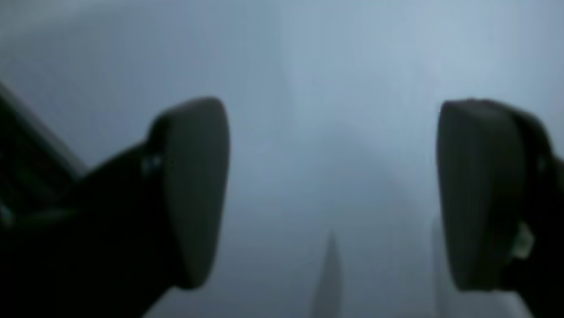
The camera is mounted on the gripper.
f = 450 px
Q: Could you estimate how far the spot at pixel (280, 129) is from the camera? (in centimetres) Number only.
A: 29.6
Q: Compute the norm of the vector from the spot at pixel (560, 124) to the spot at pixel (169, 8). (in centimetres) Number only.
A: 28.8
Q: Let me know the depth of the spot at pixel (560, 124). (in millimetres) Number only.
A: 189
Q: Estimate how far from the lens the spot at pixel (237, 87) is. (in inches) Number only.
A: 12.5
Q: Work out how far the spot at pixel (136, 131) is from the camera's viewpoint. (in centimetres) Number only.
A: 38.2
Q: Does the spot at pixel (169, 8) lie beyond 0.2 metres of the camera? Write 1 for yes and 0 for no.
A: 1
